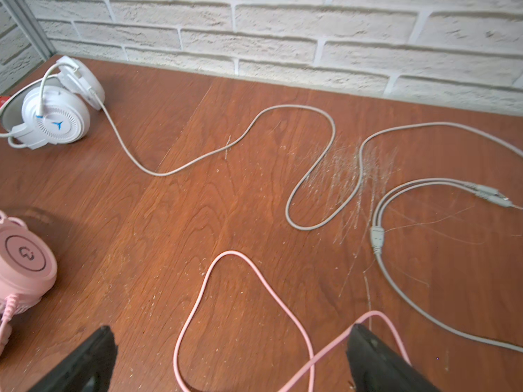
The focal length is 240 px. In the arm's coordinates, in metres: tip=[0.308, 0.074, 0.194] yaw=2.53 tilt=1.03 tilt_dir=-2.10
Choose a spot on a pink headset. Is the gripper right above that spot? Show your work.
Pink headset: pixel (0, 263)
Spot straight below the gripper: (250, 351)
Error right in the picture ≈ -0.248 m
Error up in the picture ≈ 0.075 m
Picture right, in the arm's axes = (cos(yaw), sin(yaw)) = (cos(2.53), sin(2.53)) = (-0.819, 0.574)
Picture up, in the arm's axes = (-sin(yaw), cos(yaw)) = (-0.574, -0.819)
Move = error right × picture right + error up × picture up = -0.248 × (-0.819, 0.574) + 0.075 × (-0.574, -0.819) = (0.160, -0.204) m
Target = tip + move = (0.308, 0.074) + (0.160, -0.204) = (0.468, -0.130) m
Distance to move = √(0.160² + (-0.204)²) = 0.259 m
Lined up (within 0.02 m)? 0.259 ≥ 0.02, so no
